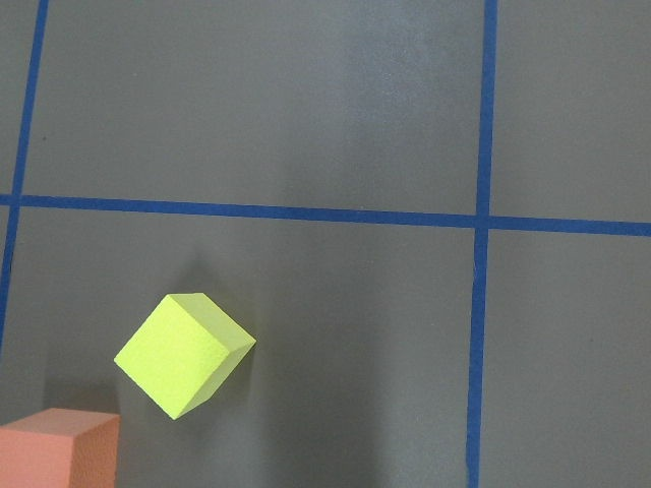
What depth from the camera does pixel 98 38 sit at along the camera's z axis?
420mm

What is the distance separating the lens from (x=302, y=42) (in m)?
0.395

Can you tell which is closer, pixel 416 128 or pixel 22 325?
pixel 416 128

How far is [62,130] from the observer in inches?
16.40

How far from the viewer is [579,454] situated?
1.114 feet

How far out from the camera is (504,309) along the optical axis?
0.355 m

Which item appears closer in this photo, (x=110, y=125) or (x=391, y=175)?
(x=391, y=175)

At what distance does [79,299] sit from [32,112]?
0.177 meters

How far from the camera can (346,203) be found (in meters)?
0.378

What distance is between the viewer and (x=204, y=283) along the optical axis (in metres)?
0.387

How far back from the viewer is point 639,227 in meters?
0.348

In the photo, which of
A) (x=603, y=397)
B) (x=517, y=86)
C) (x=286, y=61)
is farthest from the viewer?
(x=286, y=61)

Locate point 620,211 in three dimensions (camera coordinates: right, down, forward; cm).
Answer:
(22.1, -2.3, 35.1)

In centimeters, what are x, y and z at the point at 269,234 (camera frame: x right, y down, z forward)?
(-4.6, -0.6, 38.4)

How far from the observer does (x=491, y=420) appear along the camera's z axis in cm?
34.9

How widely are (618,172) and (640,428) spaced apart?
0.188 metres

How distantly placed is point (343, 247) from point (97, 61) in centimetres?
27.8

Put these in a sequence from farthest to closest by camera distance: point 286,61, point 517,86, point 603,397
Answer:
point 286,61
point 517,86
point 603,397

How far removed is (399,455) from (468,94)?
0.287 m

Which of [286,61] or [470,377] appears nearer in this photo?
[470,377]

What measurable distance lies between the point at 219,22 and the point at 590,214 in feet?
1.121

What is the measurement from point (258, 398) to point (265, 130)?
0.715 feet

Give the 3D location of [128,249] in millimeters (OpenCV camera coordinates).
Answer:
(-167, 6, 398)
